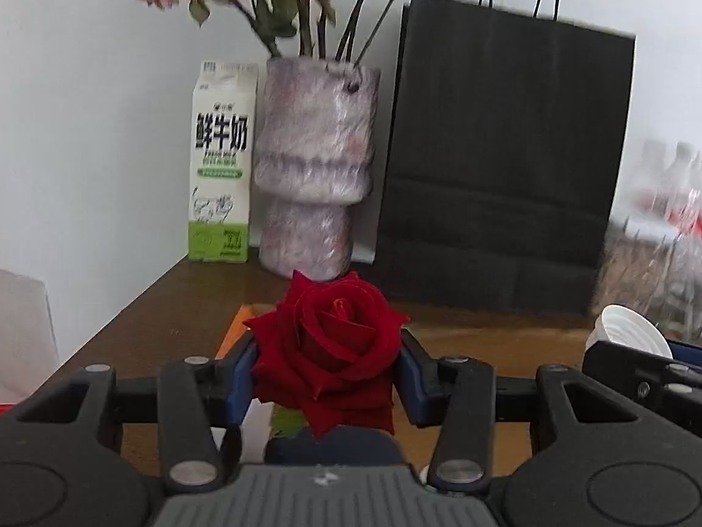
the milk carton located at column 225, row 94 to the red rose located at column 330, row 341 straight line ... 16.4 inches
required jaw opening for the milk carton ... 2.8 inches
the milk carton longest dimension ... 9.2 inches
the vase located at column 312, row 154 camera range ... 18.0 inches
